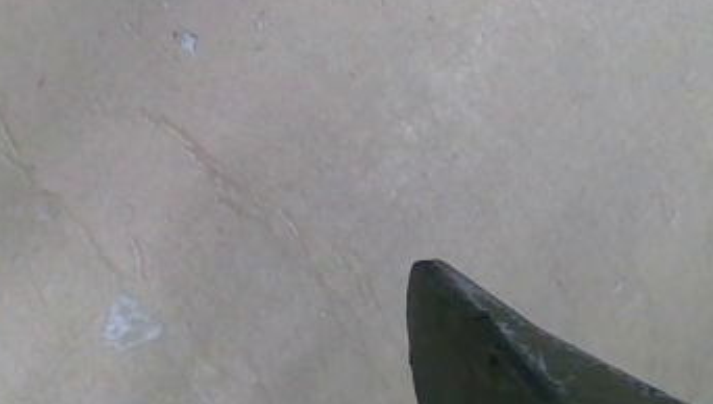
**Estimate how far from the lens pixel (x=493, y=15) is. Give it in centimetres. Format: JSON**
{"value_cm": 28.8}

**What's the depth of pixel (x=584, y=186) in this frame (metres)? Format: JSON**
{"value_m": 0.310}

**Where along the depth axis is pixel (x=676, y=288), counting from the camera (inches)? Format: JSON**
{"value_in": 12.9}

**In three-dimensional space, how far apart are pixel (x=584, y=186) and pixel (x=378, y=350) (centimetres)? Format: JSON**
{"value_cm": 8.8}

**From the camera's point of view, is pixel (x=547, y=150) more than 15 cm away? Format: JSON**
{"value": true}

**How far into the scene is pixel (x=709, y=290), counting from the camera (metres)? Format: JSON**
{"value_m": 0.334}

